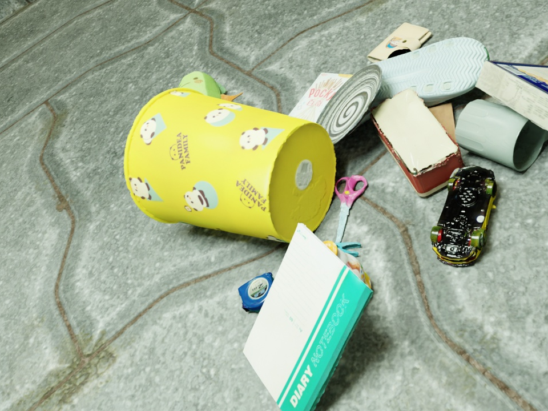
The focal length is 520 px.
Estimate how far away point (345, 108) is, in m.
0.874
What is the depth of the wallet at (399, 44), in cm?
105.6
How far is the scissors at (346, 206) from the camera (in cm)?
83.0
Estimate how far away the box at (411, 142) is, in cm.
81.0
